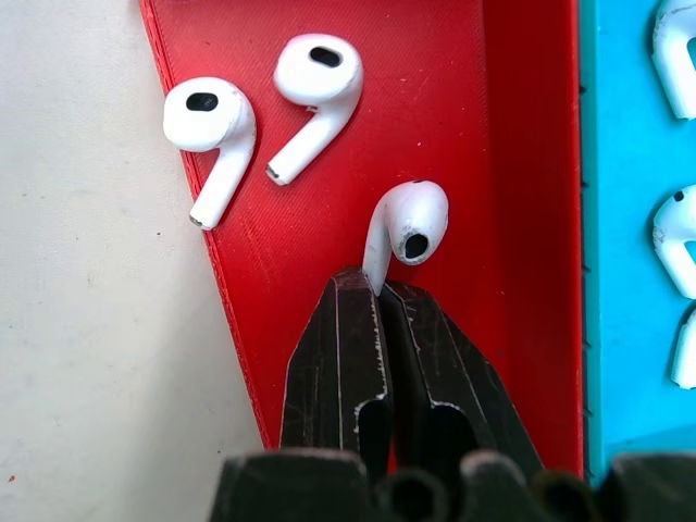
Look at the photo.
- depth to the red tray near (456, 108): 9.7 centimetres
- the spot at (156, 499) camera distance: 11.1 centimetres
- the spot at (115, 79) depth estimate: 8.8 centimetres
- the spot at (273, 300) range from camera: 10.1 centimetres
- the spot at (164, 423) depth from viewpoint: 10.6 centimetres
